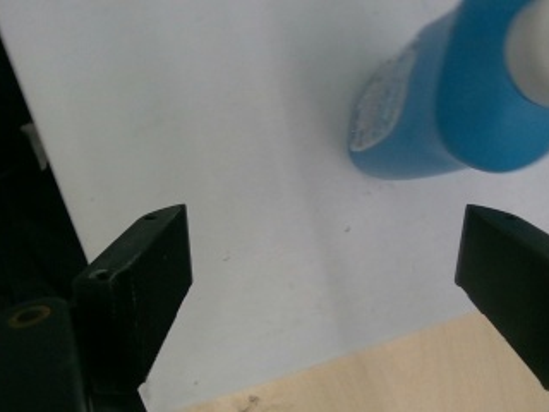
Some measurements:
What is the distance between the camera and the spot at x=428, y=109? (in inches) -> Approx. 5.1 inches
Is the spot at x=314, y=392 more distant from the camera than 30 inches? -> No
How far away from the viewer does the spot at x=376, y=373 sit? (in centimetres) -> Approx. 29.2 centimetres
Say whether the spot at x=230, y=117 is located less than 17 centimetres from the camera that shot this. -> No
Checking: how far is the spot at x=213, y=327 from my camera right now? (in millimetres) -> Approx. 288 millimetres
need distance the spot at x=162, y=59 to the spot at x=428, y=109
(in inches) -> Approx. 8.3 inches
